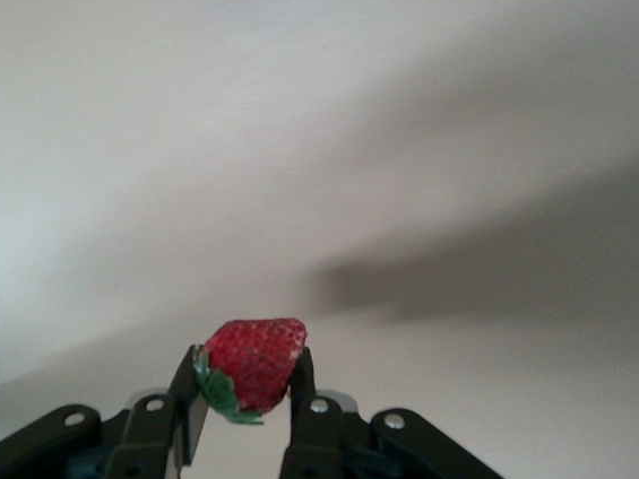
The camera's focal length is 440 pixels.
In reality, the strawberry is 3.0 cm wide.
In this image, the depth of the strawberry is roughly 13.0 cm.
